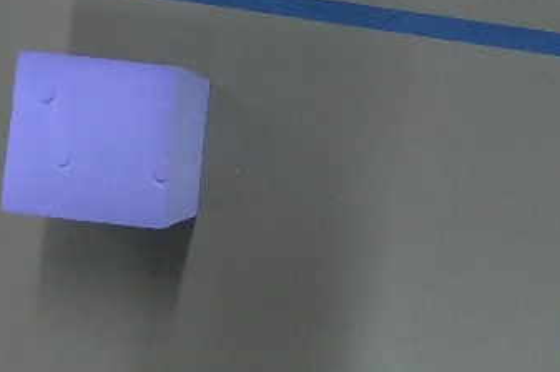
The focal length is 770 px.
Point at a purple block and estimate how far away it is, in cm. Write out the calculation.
Location: (107, 133)
Edges: (97, 222), (115, 60)
Size in the image = √((115 − 97)² + (222 − 60)²) = 163 px
Real size ≈ 6.0 cm
Depth = focal length × real size / size in the image = 770 × 6.0 / 163 = 28.3 cm
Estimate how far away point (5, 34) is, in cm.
34.8
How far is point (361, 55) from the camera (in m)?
0.339
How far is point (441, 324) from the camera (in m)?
0.334
